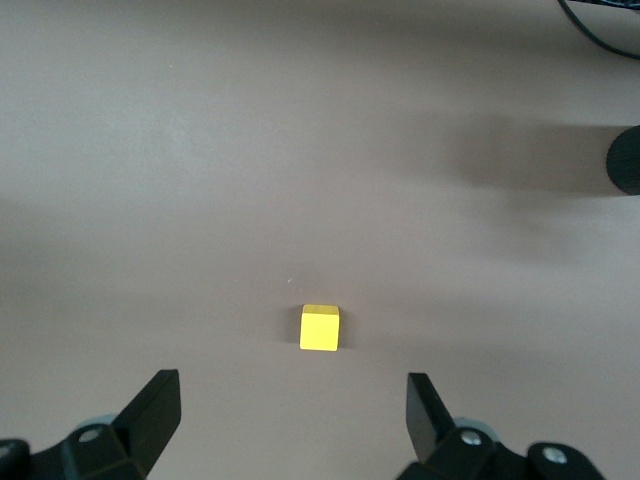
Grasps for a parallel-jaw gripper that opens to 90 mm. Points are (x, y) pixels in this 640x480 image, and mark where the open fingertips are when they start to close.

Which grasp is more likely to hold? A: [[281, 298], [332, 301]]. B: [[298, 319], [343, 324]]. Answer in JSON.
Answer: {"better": "B", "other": "slips"}

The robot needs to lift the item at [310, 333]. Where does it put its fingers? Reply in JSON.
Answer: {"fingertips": [[295, 322], [345, 326]]}

